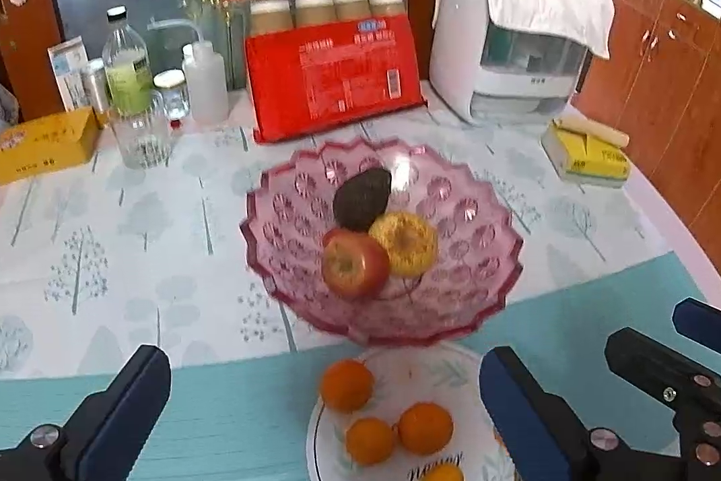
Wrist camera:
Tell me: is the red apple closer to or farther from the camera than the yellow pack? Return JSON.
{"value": "closer"}
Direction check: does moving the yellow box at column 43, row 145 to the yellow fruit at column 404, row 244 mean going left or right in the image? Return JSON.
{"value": "right"}
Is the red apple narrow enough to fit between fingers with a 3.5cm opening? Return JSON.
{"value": false}
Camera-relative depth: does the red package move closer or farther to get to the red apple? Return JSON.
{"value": "closer"}
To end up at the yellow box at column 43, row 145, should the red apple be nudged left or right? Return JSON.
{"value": "left"}
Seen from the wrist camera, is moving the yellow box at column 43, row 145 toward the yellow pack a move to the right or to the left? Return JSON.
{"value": "right"}
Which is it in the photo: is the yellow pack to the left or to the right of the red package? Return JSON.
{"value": "right"}
